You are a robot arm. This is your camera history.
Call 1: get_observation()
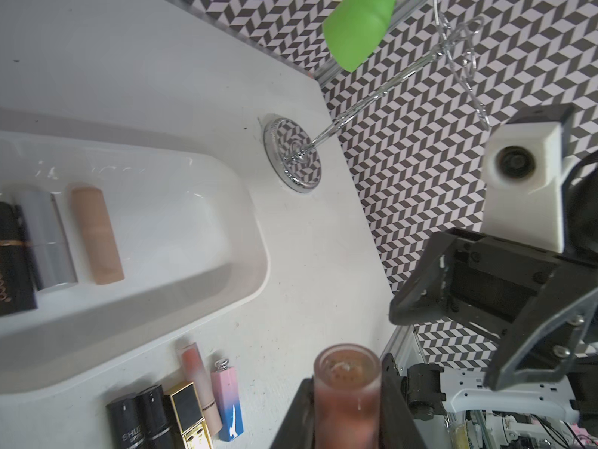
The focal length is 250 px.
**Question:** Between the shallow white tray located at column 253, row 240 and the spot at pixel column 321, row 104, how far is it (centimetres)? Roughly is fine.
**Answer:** 53

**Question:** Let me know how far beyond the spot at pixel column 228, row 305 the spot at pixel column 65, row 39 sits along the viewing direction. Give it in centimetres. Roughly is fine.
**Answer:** 4

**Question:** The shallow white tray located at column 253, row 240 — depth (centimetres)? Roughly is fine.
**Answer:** 36

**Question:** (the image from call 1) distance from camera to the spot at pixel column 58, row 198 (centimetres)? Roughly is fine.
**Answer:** 27

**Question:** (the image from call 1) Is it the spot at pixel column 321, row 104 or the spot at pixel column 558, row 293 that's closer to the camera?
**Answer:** spot at pixel column 558, row 293

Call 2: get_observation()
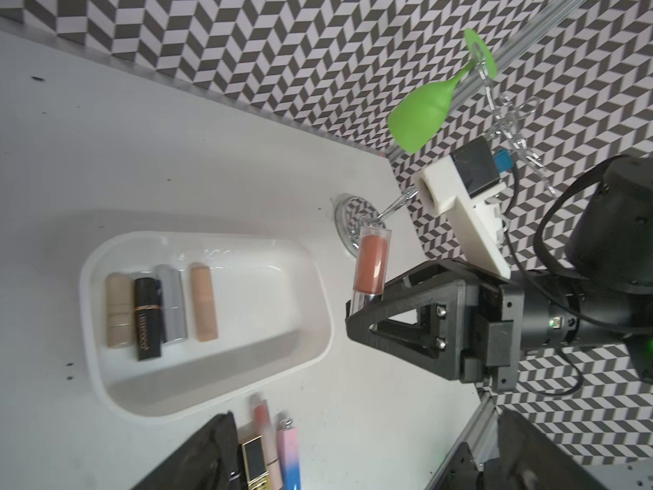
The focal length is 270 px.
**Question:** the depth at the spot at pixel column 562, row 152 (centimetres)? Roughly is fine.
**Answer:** 58

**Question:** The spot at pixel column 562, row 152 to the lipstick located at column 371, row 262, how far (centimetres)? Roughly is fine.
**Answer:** 67

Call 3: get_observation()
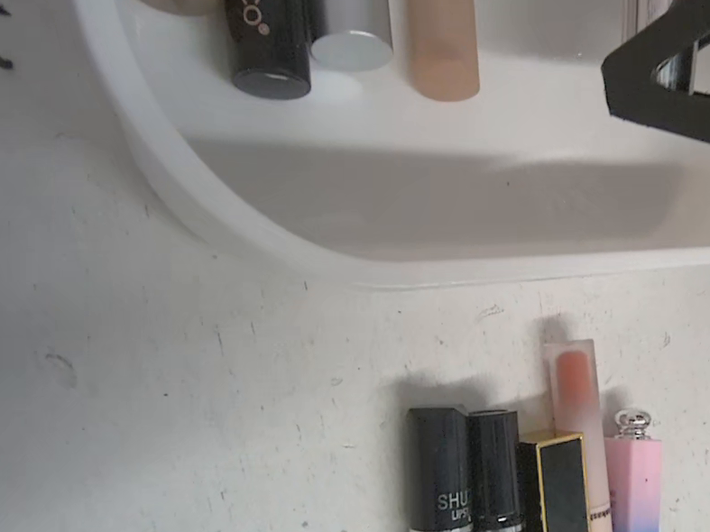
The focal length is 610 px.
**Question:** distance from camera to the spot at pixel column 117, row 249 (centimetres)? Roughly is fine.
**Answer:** 19

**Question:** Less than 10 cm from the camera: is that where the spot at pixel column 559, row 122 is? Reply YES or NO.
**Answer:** NO

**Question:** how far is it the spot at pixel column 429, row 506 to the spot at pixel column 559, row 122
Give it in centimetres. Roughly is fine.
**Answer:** 16

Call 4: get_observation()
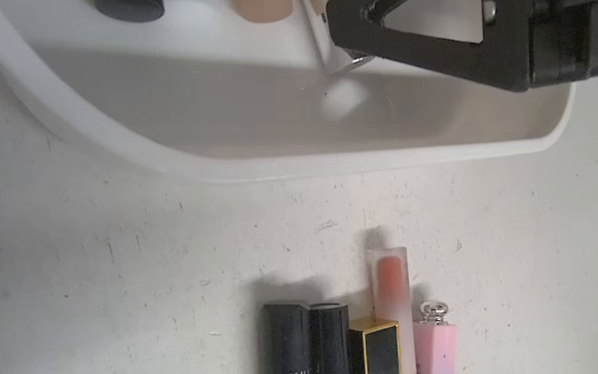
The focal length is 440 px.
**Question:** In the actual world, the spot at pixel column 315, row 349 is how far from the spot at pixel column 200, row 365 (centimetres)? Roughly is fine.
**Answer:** 5

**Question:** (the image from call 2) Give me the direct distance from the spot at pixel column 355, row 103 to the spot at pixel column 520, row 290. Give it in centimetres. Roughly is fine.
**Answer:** 62

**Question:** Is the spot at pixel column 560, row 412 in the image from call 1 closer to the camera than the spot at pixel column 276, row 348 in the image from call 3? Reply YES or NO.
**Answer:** NO

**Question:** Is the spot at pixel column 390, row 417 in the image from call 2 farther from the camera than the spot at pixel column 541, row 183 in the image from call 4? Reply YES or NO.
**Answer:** YES

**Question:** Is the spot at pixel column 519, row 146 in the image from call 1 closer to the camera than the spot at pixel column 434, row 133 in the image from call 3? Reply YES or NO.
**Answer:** YES

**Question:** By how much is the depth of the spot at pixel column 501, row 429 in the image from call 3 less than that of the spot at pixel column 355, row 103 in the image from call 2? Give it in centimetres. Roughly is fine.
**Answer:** 46

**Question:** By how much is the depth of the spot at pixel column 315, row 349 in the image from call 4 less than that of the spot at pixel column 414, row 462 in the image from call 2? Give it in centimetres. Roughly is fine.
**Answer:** 28

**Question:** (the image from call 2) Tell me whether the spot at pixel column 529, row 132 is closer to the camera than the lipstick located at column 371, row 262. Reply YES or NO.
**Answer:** NO

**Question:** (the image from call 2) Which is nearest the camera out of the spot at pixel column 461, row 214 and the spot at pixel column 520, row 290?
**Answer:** spot at pixel column 520, row 290

